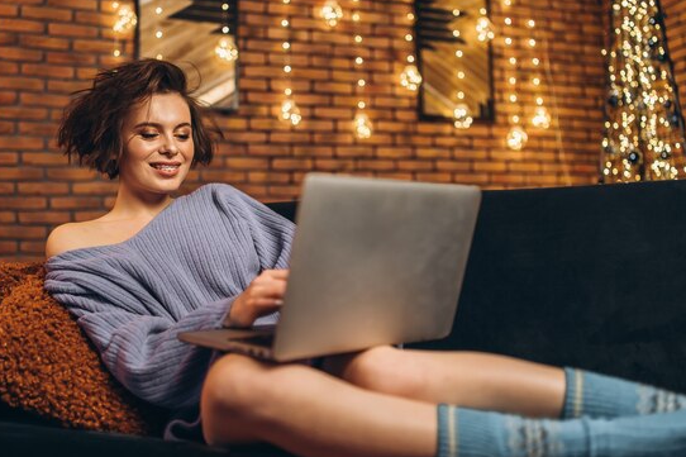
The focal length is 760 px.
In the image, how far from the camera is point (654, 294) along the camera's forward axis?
1604 mm

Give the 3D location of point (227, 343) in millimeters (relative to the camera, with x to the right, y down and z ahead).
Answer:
(-168, 167, 1107)

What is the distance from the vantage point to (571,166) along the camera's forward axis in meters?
4.97

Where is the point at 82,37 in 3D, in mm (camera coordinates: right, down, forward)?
(-1344, -988, 3953)

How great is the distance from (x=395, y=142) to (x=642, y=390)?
349 cm

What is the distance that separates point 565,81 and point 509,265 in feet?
11.8

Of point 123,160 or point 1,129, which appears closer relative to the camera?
point 123,160

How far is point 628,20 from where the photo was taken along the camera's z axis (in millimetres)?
3773

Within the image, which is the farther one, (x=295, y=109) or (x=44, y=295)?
(x=295, y=109)

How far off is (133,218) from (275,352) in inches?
41.6

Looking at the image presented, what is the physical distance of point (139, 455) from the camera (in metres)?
1.21

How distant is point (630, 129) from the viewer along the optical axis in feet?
12.5

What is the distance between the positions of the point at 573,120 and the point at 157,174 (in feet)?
12.2

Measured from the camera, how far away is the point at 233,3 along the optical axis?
4236mm

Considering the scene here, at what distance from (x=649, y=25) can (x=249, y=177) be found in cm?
222

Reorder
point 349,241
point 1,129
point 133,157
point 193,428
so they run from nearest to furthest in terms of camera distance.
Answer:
point 349,241, point 193,428, point 133,157, point 1,129

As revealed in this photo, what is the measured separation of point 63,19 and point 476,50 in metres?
2.40

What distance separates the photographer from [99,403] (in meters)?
1.44

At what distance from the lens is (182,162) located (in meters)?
1.98

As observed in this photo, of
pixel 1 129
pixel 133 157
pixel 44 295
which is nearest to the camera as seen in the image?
pixel 44 295

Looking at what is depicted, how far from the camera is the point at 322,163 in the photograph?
437cm

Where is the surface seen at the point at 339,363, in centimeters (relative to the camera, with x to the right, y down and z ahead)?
(-1, 24, 132)

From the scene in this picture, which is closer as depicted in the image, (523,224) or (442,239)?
(442,239)
